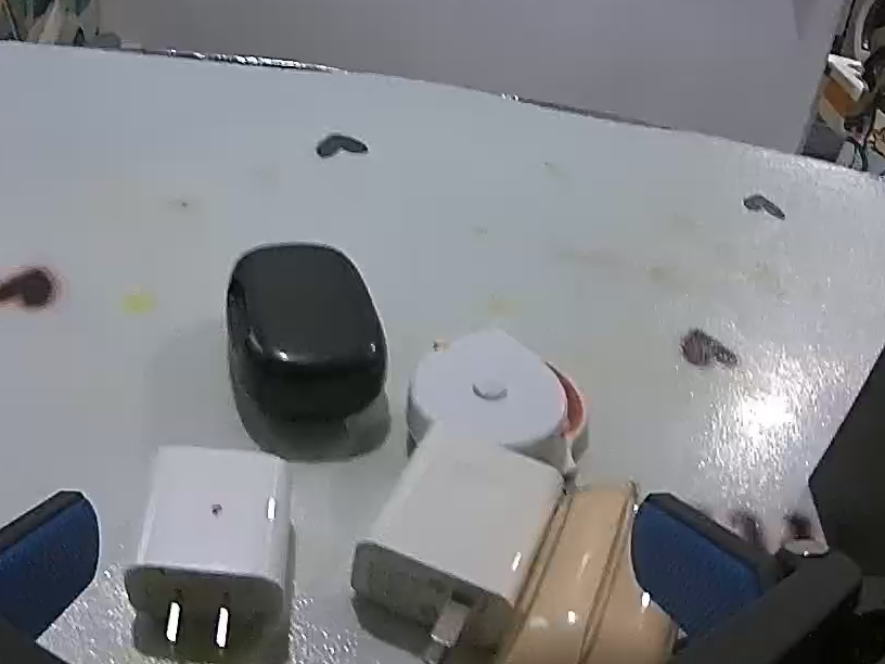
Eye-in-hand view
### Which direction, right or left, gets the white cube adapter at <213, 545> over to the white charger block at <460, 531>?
Right.

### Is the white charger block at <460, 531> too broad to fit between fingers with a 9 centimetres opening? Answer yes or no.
No.

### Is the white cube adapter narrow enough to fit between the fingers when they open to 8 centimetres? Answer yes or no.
Yes.

